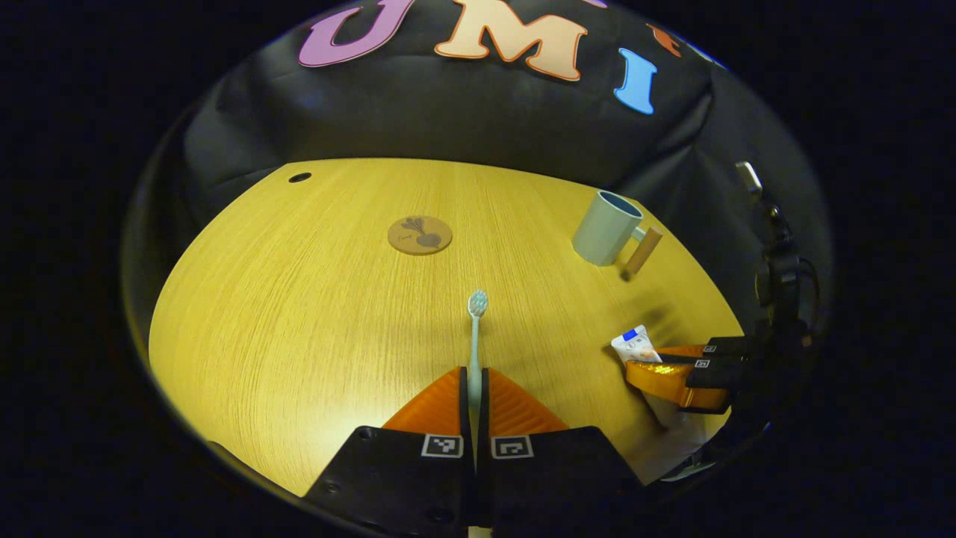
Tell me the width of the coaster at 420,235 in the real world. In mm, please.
80
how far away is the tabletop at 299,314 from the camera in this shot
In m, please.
0.167
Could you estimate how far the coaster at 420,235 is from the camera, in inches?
10.8
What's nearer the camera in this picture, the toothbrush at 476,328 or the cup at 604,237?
toothbrush
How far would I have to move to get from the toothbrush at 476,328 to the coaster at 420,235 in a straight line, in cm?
15.7
